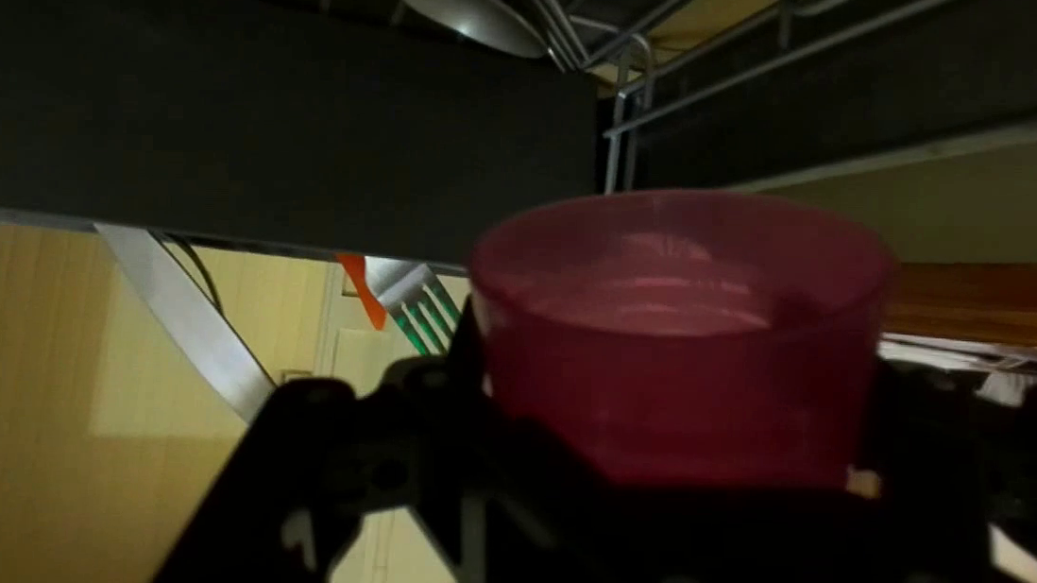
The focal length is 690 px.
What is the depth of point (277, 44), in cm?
29.6
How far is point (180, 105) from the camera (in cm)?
28.0
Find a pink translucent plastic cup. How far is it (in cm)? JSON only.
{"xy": [678, 303], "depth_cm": 17.6}
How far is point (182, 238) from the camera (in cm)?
29.3
